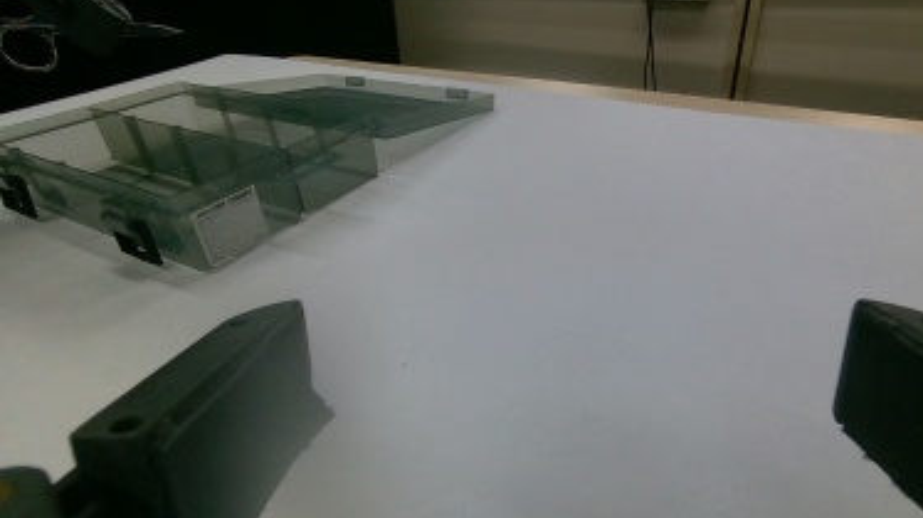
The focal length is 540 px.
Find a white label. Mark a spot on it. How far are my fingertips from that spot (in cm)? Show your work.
Where the fingertips would meet: pixel (564, 314), depth ≈ 11.2 cm
White label: pixel (230, 228), depth ≈ 25.7 cm
Ahead = object depth − fingertip depth = 25.7 − 11.2 = 14.5 cm
Right of the fingertips ≈ -14.9 cm
Down from the fingertips ≈ -3.3 cm
Total distance = √(ahead² + right² + down²) = √(14.5² + (-14.9)² + (-3.3)²) = 21.1 cm
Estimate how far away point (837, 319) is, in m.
0.209
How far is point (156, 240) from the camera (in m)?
0.252
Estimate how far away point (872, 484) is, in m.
0.151
